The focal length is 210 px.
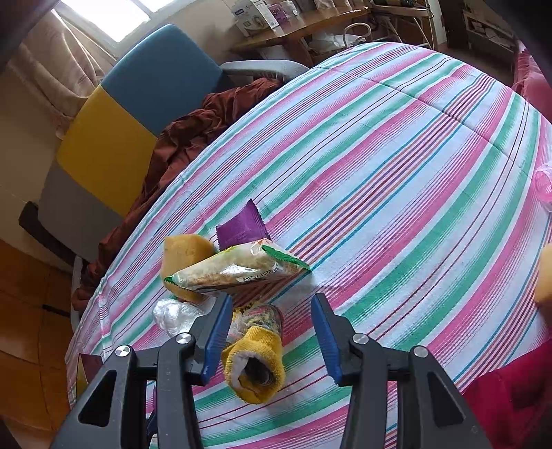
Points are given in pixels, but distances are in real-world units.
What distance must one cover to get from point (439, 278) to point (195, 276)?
0.189 m

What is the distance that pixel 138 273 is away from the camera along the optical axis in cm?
30.2

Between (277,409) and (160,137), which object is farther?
(160,137)

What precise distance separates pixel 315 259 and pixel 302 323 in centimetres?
5.4

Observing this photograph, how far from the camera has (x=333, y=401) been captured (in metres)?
0.120

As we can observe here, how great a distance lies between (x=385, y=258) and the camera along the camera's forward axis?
147 millimetres

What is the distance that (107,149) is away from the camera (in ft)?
1.941

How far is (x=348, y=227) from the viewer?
17.2 centimetres

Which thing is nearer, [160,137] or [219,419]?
[219,419]

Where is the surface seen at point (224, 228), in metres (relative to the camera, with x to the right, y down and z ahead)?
(-0.045, -0.012, 0.197)

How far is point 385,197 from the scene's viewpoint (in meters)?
0.164

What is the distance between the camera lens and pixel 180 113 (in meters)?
0.648

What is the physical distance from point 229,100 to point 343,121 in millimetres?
372

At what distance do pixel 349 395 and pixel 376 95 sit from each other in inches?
13.17

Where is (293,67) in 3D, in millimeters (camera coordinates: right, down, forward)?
(51, -410, 375)

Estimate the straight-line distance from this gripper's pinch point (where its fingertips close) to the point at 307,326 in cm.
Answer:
4.9

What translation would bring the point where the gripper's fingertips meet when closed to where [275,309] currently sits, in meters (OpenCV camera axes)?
(0.002, 0.015, 0.025)

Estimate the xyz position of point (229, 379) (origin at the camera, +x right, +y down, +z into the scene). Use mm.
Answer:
(-27, 89, 115)

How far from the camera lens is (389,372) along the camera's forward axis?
61 mm

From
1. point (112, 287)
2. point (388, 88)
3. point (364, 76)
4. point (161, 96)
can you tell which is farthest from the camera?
point (161, 96)

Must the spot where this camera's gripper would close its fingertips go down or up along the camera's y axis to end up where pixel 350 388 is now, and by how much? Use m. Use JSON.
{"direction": "down", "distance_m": 0.070}

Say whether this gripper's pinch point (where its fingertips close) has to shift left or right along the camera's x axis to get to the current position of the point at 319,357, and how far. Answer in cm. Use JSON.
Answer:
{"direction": "right", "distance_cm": 3.5}

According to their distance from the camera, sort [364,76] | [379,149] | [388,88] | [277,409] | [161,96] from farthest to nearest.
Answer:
1. [161,96]
2. [364,76]
3. [388,88]
4. [379,149]
5. [277,409]

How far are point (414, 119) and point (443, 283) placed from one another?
0.606ft

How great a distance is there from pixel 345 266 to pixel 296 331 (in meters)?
0.065

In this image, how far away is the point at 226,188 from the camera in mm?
266

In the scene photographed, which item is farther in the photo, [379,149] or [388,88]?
[388,88]
